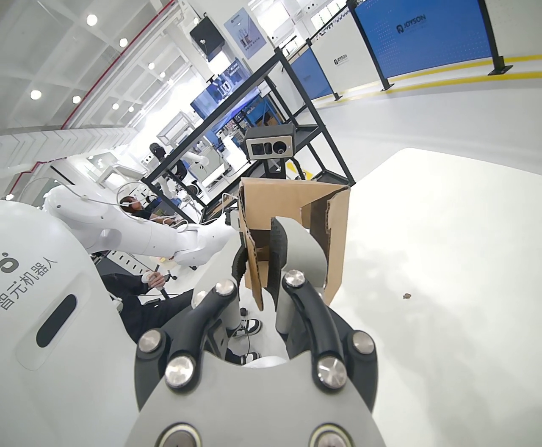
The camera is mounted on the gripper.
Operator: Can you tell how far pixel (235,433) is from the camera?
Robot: approx. 4.7 cm
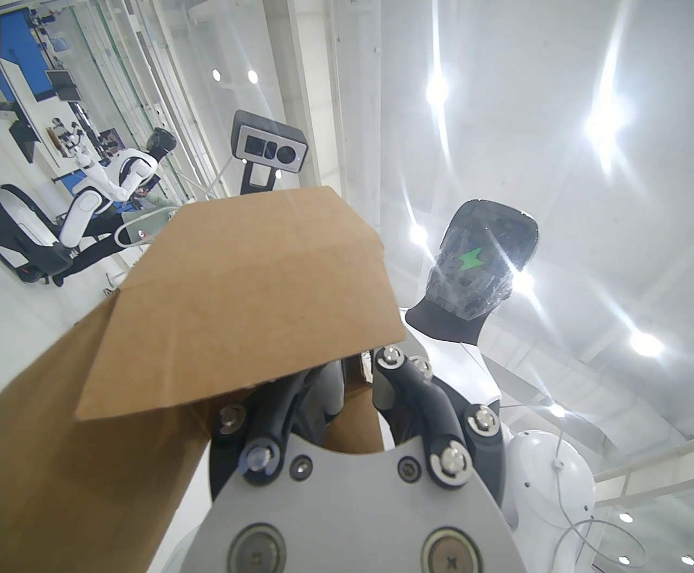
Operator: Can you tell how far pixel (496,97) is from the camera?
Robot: approx. 333.7 cm
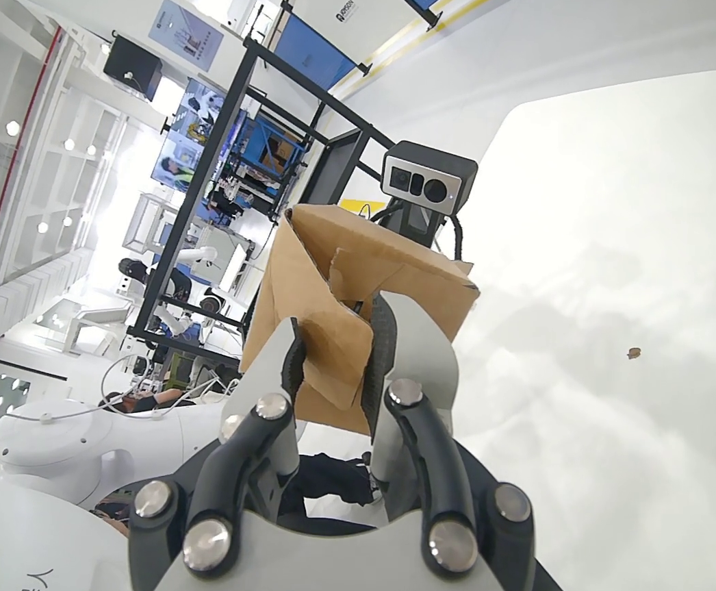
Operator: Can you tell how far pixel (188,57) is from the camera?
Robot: approx. 333.9 cm
